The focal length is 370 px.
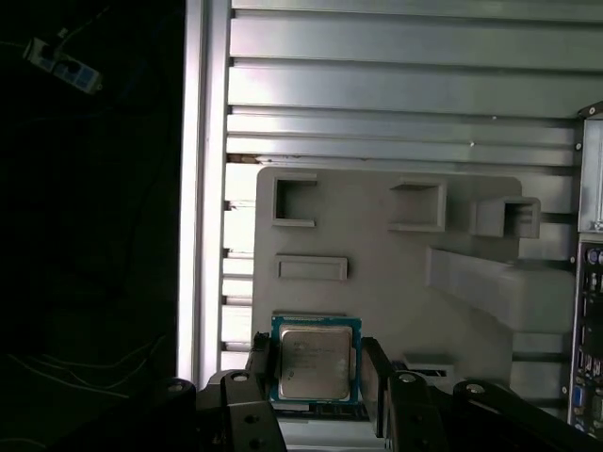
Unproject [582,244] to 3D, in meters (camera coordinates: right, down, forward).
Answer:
(0.228, 0.009, 0.297)

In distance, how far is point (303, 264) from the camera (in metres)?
0.297

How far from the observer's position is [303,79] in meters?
0.309

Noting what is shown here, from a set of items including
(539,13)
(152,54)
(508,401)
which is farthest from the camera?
(152,54)

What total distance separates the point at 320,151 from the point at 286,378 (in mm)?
204

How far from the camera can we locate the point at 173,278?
1165 millimetres

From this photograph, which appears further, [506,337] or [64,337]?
[64,337]

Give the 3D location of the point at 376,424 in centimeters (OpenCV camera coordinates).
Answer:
(2.4, 6.1, 11.8)

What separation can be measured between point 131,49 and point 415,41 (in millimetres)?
1103

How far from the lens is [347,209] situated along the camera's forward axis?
1.001 ft

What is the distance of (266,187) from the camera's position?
306 millimetres

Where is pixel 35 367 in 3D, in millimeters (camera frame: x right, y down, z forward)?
(-846, 432, 1182)

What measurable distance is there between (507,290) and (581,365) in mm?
189

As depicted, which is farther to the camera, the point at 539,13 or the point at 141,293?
the point at 141,293

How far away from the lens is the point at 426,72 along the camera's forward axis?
12.10 inches

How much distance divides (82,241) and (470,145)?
1184mm

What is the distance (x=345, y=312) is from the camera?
30.8cm

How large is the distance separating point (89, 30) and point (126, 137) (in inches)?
13.48

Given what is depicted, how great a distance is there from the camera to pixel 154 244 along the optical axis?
45.68 inches

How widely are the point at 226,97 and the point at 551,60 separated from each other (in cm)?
27.1

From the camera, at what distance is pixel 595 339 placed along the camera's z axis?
279 millimetres

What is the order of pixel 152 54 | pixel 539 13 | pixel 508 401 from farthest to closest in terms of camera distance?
pixel 152 54 → pixel 539 13 → pixel 508 401

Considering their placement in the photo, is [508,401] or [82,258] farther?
[82,258]
